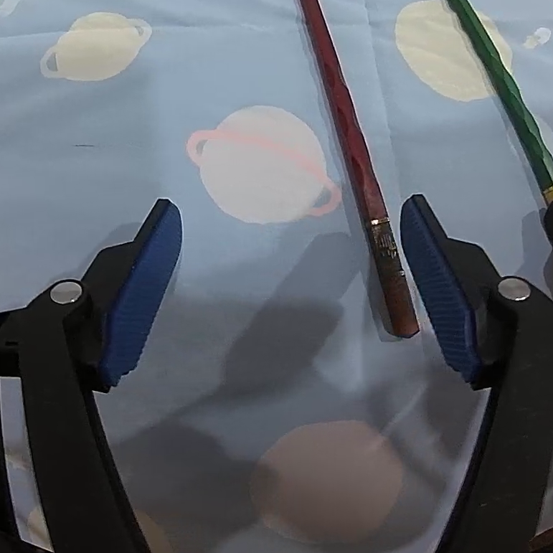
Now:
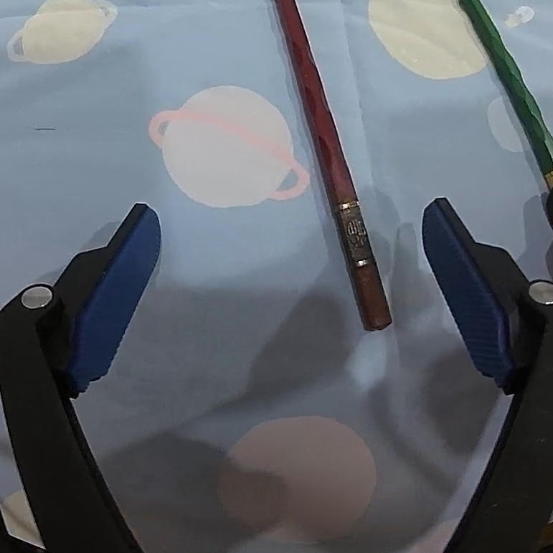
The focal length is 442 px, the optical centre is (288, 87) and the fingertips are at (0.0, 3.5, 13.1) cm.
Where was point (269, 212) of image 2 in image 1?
[303, 227]
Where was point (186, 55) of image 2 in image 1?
[221, 75]
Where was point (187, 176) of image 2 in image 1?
[223, 192]
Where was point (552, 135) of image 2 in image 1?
[551, 152]
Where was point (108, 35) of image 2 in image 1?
[143, 54]
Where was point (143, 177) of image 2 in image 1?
[177, 191]
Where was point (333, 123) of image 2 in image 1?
[364, 142]
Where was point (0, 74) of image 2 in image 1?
[33, 90]
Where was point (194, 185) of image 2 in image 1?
[229, 201]
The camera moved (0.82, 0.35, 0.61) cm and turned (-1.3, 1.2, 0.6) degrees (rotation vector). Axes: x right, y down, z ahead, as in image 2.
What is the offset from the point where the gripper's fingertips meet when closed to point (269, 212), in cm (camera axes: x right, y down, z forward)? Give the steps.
In image 1: (303, 227)
Lens distortion: small
Corrected for the turn = (303, 227) rotated by (1.3, -1.2, -0.6) degrees = (295, 216)
Disparity in x = 295 - 269 = 26 px
Pixels from centre = 295 - 288 = 7 px
Depth = (focal length · move right - pixels from centre · move ahead) / disparity = (442 · 0.82 - 7 · 0.61) / 26 = (362.44 - 4.27) / 26 = 358.17 / 26 = 13.8 cm
Right of the camera = (x - centre x) · depth / focal length = (269 - 288) · 13.8 / 442 = -0.6 cm
Down from the camera = (y - centre y) · depth / focal length = (212 - 87) · 13.8 / 442 = 3.9 cm
Offset = (right, down, depth) - fingertips = (-0.6, 3.9, 13.8) - (0.0, 3.5, 13.1) = (-0.6, 0.4, 0.7) cm
Is that point where the fingertips would close? maybe
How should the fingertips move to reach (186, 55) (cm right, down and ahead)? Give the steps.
In image 1: (221, 75)
Lens distortion: small
Corrected for the turn = (221, 75) rotated by (1.3, -1.2, -0.6) degrees = (211, 66)
Disparity in x = 211 - 186 = 25 px
Pixels from centre = 211 - 288 = -77 px
Depth = (focal length · move right - pixels from centre · move ahead) / disparity = (442 · 0.82 - (-77) · 0.61) / 25 = (362.44 - (-46.97)) / 25 = 409.41 / 25 = 16.4 cm
Right of the camera = (x - centre x) · depth / focal length = (186 - 288) · 16.4 / 442 = -3.8 cm
Down from the camera = (y - centre y) · depth / focal length = (55 - 87) · 16.4 / 442 = -1.2 cm
Offset = (right, down, depth) - fingertips = (-3.8, -1.2, 16.4) - (0.0, 3.5, 13.1) = (-3.8, -4.7, 3.3) cm
Is that point where the fingertips would close? no
